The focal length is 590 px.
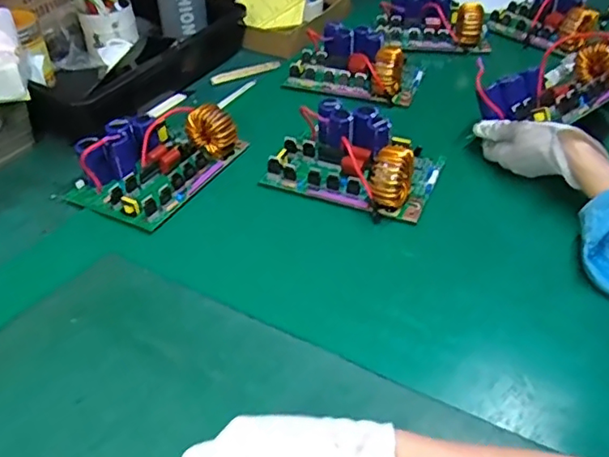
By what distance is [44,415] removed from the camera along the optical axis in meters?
0.481

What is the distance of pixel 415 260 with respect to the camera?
605mm

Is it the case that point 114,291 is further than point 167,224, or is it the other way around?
point 167,224

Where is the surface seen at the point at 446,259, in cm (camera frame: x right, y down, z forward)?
(14.6, 3.2, 60.3)

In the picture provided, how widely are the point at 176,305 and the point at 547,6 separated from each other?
31.33 inches

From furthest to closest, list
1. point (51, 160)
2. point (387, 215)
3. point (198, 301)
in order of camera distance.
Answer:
1. point (51, 160)
2. point (387, 215)
3. point (198, 301)

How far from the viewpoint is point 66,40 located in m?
0.913

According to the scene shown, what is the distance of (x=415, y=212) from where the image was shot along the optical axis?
648 mm

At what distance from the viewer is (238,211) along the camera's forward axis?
25.82 inches

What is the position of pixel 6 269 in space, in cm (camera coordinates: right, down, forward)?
(-31.1, 4.3, 61.1)

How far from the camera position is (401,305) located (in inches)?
22.04

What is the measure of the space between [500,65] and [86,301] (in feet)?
2.414

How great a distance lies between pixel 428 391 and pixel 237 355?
16.7 cm

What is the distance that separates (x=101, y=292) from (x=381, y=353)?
0.897ft

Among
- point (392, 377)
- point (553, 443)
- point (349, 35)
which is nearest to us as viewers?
point (553, 443)

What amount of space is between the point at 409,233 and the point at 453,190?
0.089 meters

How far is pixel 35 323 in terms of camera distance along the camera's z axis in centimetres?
54.5

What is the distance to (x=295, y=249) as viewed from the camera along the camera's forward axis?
60.9 centimetres

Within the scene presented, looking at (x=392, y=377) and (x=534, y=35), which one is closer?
(x=392, y=377)

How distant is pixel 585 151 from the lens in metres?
0.613

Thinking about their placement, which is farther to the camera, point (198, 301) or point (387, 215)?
point (387, 215)

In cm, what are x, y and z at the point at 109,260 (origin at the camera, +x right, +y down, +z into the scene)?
(-20.3, 3.3, 61.1)

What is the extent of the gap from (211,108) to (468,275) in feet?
1.175
